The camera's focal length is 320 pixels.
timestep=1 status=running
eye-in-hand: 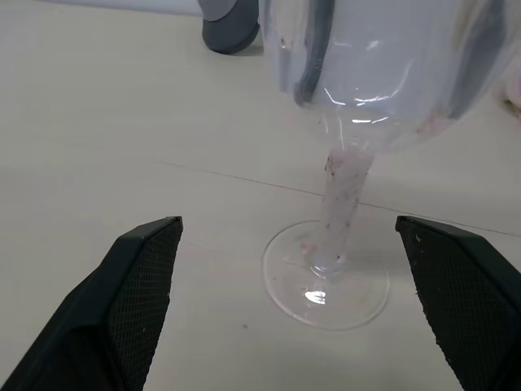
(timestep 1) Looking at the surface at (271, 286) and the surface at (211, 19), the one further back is the surface at (211, 19).
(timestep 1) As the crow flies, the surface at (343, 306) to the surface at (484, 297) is 11 centimeters.
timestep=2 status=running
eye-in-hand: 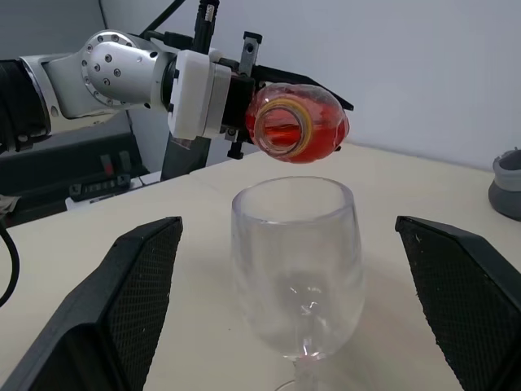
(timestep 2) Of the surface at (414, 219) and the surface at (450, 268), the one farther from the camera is the surface at (414, 219).
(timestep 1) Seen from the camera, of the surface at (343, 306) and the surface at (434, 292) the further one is the surface at (343, 306).
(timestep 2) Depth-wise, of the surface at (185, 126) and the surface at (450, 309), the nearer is the surface at (450, 309).
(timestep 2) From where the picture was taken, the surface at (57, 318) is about 6 centimeters away.
